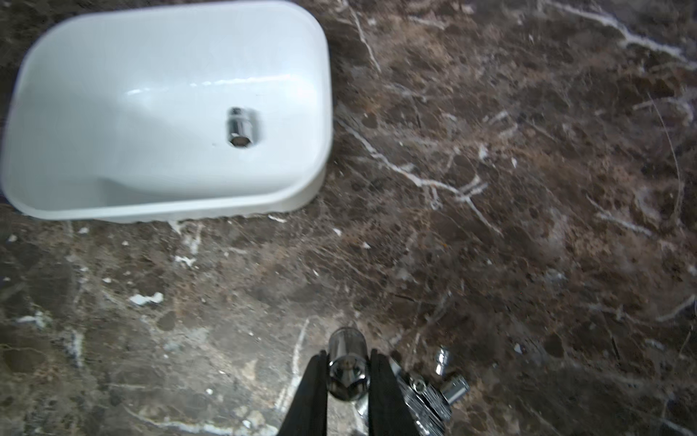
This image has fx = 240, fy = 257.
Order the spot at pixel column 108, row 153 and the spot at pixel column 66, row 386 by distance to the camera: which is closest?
spot at pixel column 66, row 386

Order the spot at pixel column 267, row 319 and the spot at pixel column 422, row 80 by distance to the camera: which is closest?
spot at pixel column 267, row 319

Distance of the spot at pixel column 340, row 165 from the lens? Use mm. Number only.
243

